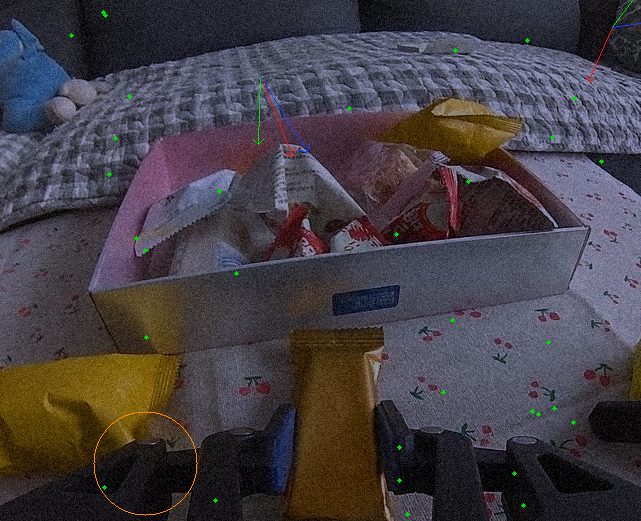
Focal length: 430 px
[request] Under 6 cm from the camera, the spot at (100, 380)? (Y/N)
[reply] N
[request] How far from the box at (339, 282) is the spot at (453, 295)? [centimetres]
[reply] 6.0
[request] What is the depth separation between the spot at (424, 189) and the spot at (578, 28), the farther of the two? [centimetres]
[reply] 60.4
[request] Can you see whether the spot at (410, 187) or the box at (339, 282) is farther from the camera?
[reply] spot at (410, 187)
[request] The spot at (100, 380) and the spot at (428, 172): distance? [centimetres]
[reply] 18.5
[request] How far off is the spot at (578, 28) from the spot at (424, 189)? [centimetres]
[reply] 101.7
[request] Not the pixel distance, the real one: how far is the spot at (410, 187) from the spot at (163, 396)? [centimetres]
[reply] 15.9
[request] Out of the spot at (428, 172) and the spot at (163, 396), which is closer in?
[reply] spot at (163, 396)
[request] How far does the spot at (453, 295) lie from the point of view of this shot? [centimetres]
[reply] 20.3
